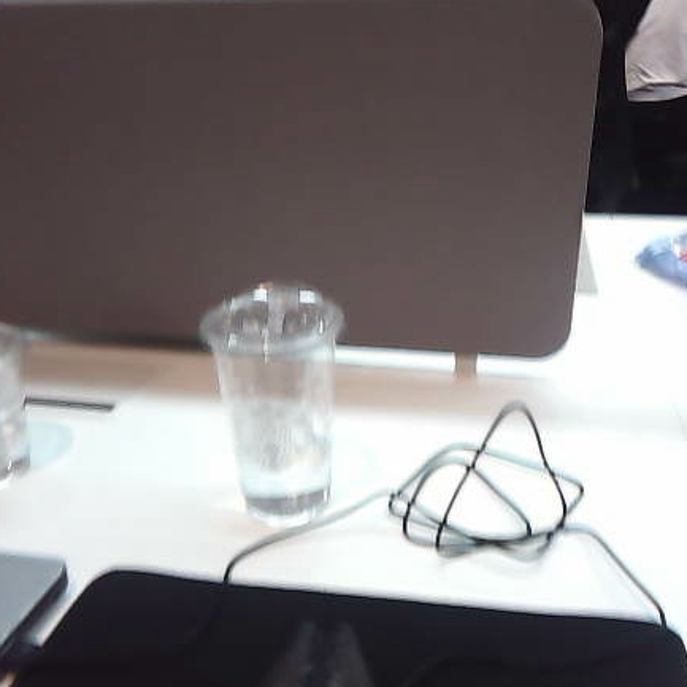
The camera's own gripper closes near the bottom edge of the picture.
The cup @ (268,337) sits forty-seven centimetres from the camera.
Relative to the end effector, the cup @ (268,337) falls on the left.
